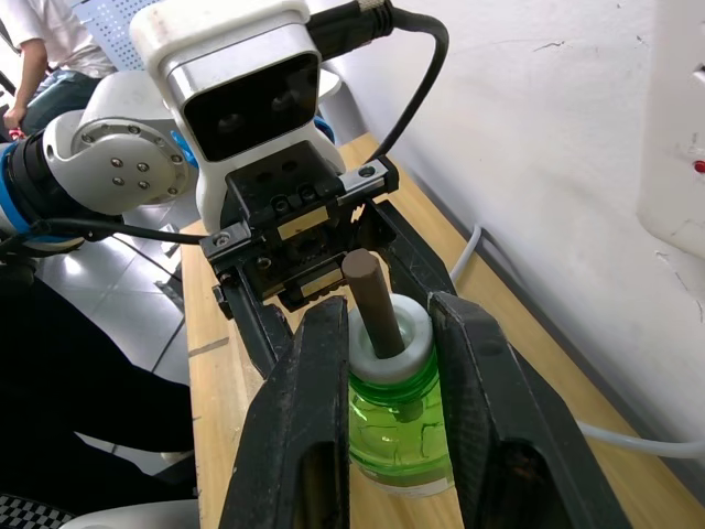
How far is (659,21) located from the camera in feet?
0.37

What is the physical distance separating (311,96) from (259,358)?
3.28 inches

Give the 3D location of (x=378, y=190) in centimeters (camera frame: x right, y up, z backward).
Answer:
(0.9, 2.5, -14.9)

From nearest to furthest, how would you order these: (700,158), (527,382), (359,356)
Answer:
(527,382), (359,356), (700,158)

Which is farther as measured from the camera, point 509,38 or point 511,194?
point 511,194

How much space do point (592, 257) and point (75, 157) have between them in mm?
310

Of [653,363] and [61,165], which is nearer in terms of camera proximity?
[61,165]

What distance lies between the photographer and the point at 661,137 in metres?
0.13

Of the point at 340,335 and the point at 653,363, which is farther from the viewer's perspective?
the point at 653,363

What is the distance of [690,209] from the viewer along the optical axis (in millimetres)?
133

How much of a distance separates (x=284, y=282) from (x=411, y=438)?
0.268 feet

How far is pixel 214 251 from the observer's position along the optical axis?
0.14 meters

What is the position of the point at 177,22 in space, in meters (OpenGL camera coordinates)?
(-0.043, 0.059, -0.103)

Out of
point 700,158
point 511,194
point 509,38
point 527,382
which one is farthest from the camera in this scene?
point 511,194

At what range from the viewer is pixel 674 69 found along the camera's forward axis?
0.12m

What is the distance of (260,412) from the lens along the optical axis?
0.07m

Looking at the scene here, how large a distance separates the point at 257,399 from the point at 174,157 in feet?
0.60

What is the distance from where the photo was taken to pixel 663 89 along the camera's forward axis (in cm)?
12.1

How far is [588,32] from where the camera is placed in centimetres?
20.4

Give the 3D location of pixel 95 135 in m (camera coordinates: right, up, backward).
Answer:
(-0.126, 0.062, -0.204)

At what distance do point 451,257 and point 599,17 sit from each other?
0.23m

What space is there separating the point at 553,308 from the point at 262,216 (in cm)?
30.9

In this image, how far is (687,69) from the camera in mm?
112
